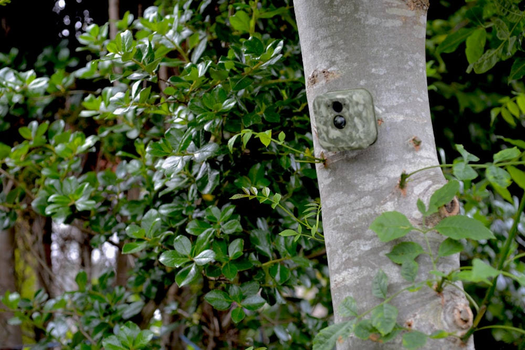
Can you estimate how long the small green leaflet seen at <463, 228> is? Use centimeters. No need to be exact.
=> The longest visible dimension of the small green leaflet seen at <463, 228> is 6 cm.
